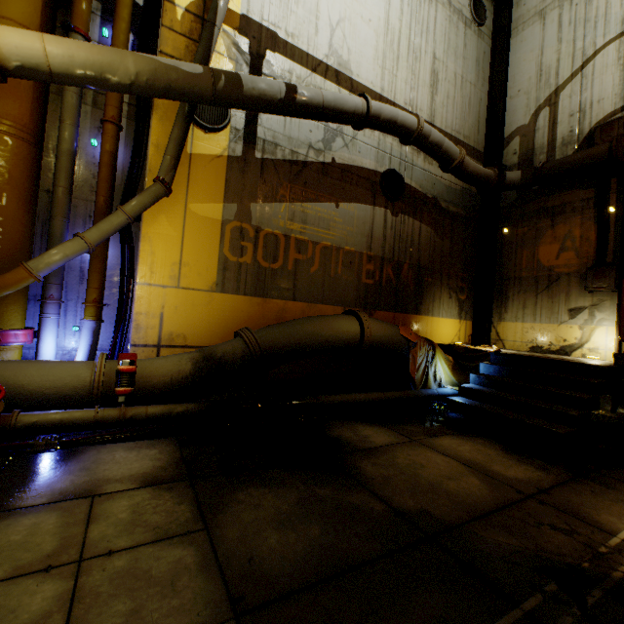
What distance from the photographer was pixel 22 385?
3639 millimetres

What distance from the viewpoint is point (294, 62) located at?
6.69 metres

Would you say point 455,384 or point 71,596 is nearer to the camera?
point 71,596

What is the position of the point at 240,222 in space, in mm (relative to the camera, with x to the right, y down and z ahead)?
(-1416, -1763, 6164)

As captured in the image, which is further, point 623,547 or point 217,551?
point 623,547

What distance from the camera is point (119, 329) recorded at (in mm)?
5477

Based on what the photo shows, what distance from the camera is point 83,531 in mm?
2152

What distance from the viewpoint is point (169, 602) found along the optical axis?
1.69m

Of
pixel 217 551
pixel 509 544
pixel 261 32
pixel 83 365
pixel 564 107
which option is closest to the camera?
pixel 217 551

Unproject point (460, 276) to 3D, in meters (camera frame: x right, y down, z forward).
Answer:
(4.58, -1.10, 9.62)

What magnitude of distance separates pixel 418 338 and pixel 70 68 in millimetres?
7337

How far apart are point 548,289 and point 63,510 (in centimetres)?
1041

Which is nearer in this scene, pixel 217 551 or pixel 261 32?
pixel 217 551

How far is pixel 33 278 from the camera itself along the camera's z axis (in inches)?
163

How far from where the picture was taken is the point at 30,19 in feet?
14.4

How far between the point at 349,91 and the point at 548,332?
26.2 feet

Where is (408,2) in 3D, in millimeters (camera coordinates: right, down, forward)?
(2556, -8240, 8305)

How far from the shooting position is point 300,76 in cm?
677

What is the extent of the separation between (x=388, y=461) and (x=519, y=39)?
13001mm

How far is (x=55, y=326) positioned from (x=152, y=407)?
2.32 m

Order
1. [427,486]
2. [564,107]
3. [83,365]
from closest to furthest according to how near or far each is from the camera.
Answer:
1. [427,486]
2. [83,365]
3. [564,107]

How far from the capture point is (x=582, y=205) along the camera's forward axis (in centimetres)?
789

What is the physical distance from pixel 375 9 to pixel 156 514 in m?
10.9
